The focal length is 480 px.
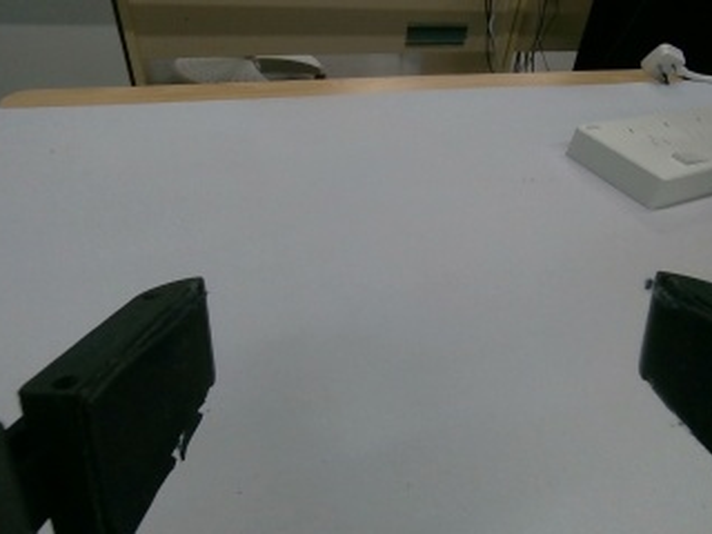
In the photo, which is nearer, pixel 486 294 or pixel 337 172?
pixel 486 294

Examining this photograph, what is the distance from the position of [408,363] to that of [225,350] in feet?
0.263

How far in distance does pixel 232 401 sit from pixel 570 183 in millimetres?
283

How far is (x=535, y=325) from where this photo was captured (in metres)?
0.236

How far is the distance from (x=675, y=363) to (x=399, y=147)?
0.312 metres

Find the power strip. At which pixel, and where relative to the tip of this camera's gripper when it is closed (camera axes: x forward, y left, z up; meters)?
(695, 150), offset (0.239, -0.242, 0.096)

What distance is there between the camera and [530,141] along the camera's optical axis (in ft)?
1.312

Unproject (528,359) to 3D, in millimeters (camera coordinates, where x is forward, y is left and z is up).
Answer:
(219, -79, -42)

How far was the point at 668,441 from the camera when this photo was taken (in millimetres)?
189

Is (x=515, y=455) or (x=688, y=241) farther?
(x=688, y=241)

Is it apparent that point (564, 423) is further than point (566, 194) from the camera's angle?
No

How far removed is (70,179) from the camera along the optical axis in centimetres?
30.9

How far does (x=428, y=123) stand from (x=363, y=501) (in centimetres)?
32.6

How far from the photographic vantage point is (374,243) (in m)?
0.279

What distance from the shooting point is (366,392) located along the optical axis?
0.659 feet

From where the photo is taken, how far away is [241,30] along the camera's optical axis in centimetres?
139.1

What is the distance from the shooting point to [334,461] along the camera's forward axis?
6.96 inches

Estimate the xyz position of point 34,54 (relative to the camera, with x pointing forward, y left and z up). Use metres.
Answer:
(1.217, 0.792, 0.525)
